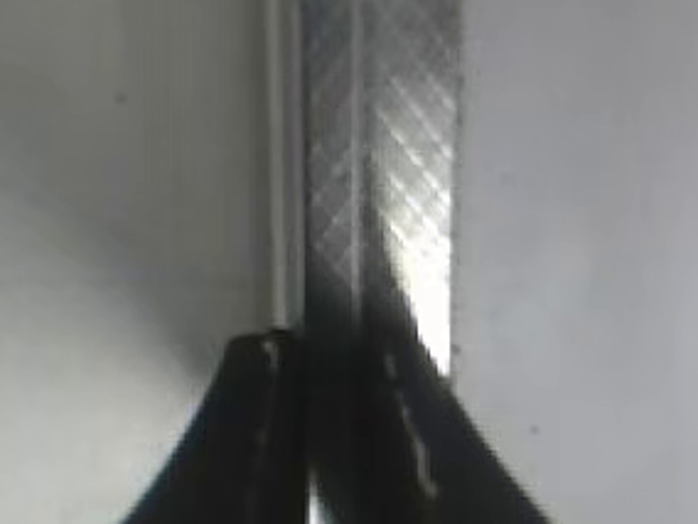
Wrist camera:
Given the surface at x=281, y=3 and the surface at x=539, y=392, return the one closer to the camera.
surface at x=281, y=3

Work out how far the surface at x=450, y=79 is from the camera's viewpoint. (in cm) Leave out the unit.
11

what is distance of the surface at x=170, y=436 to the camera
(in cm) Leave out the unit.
13

